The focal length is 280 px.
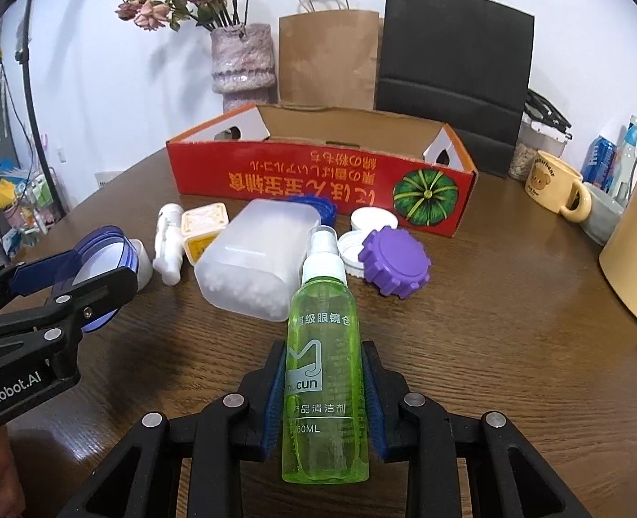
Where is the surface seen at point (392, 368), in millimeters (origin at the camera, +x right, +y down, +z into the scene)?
(42, 63, 146)

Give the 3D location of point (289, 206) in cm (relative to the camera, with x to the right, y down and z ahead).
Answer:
(-2.1, -3.8, 19.9)

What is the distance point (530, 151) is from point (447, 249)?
1.122 ft

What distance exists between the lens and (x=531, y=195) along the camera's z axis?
0.343 meters

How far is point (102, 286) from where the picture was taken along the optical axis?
98 millimetres

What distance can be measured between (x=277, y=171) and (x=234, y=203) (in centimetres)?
6.4

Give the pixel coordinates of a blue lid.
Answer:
[318, 203]

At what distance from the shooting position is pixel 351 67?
0.406 meters

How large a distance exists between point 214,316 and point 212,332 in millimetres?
13

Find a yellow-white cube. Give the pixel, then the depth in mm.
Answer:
[205,231], 193 mm

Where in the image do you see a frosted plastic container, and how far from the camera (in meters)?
[261,258], 0.154 meters

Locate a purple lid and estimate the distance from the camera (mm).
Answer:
(395,261), 176 mm

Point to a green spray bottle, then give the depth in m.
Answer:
(324, 375), 0.088 m

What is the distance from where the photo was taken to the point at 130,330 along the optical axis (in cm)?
15.9

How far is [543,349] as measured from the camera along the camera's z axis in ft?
0.479

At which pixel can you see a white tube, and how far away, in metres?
(169, 240), 0.196 metres

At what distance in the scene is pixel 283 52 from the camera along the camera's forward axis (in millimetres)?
439

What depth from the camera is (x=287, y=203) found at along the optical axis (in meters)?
0.202

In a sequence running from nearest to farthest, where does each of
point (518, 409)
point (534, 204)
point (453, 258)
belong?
point (518, 409) < point (453, 258) < point (534, 204)

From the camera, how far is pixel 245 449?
5.9 centimetres

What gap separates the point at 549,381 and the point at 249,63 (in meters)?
0.606

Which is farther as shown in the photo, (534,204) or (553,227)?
(534,204)

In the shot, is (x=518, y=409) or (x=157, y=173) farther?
(x=157, y=173)
